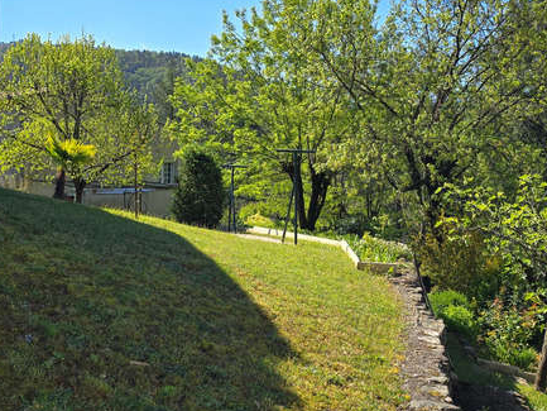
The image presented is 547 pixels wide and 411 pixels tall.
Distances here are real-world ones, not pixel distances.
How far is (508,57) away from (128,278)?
1294 centimetres

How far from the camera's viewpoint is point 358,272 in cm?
1259

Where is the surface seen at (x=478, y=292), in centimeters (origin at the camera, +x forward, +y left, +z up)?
(1387, -574, -243)

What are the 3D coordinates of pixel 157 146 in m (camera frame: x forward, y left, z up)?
(35.09, 8.02, 4.17)

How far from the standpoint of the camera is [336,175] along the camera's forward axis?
78.7ft

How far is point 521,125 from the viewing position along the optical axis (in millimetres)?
18368

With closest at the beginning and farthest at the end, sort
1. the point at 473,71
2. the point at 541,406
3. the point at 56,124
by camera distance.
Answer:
the point at 541,406 → the point at 473,71 → the point at 56,124

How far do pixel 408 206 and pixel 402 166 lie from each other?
3134 millimetres

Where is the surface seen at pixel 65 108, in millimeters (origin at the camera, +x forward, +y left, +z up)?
(25197, 10301, 4860)

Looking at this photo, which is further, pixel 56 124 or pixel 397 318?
pixel 56 124

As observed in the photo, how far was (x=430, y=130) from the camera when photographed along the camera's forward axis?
14.5m

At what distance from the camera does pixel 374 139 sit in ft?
51.9

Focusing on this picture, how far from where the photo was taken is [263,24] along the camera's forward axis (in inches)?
837

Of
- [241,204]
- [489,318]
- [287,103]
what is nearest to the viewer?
[489,318]

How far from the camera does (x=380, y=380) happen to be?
249 inches

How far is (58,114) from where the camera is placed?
2567 centimetres

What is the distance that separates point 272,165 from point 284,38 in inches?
221

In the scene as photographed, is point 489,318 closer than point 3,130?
Yes

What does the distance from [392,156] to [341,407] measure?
11349mm

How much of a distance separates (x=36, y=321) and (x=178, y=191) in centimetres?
1489

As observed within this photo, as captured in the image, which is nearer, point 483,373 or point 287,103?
point 483,373

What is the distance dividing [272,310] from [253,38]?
16.3 m

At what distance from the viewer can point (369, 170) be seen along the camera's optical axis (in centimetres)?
1693
